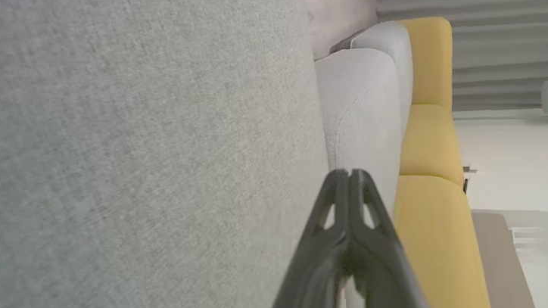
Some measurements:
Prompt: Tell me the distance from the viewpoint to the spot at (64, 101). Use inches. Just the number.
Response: 4.9

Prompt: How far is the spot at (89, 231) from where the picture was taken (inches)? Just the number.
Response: 5.2

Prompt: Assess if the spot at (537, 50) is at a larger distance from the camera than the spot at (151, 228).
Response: yes

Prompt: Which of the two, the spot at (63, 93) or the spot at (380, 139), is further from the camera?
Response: spot at (380, 139)

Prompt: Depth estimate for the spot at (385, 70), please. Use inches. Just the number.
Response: 48.3

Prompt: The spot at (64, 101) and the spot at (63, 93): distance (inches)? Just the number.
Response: 0.1

